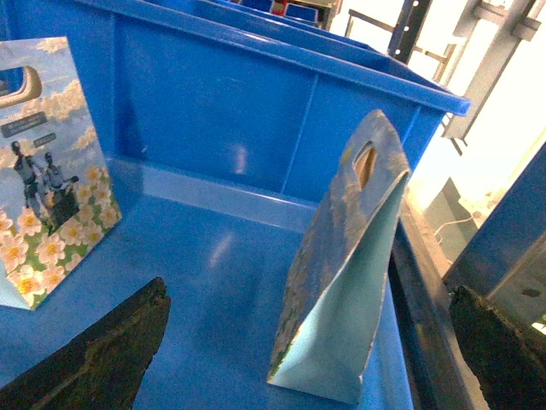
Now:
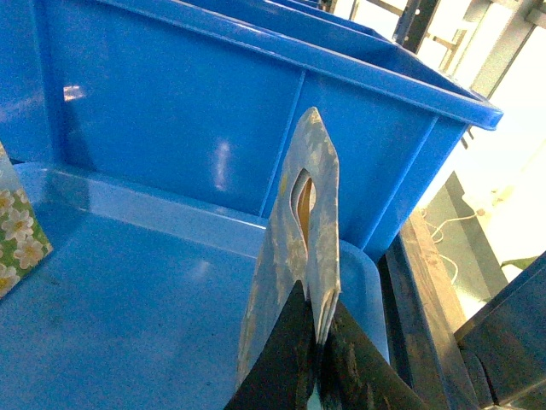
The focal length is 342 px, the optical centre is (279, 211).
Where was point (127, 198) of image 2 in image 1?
[174, 180]
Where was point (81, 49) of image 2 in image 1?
[146, 62]
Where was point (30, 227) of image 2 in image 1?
[108, 197]
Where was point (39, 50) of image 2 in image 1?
[114, 64]
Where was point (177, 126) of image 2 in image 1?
[217, 121]
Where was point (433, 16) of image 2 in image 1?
[420, 32]
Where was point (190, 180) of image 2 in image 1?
[225, 165]
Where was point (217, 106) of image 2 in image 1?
[250, 103]
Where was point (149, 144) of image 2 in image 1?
[193, 136]
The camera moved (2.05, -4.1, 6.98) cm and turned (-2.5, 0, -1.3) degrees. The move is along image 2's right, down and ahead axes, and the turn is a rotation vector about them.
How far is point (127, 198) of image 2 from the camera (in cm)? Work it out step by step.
Match in image 1: (174, 180)
Lens distortion: small
Corrected for the turn = (174, 180) rotated by (2.5, 0, 1.3) degrees = (174, 162)
Parallax in x = 174 - 127 = 47 px
Pixels from centre = 174 - 279 = -105 px
Depth = (focal length · move right - pixels from centre · move ahead) / parallax = (342 · 2.05 - (-105) · 6.98) / 47 = (701.1 - (-732.9)) / 47 = 1434 / 47 = 30.5 cm
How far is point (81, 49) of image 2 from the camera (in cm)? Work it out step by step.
Match in image 1: (146, 62)
Lens distortion: small
Corrected for the turn = (146, 62) rotated by (2.5, 0, 1.3) degrees = (147, 41)
Parallax in x = 147 - 81 = 66 px
Pixels from centre = 147 - 279 = -132 px
Depth = (focal length · move right - pixels from centre · move ahead) / parallax = (342 · 2.05 - (-132) · 6.98) / 66 = (701.1 - (-921.36)) / 66 = 1622.46 / 66 = 24.6 cm
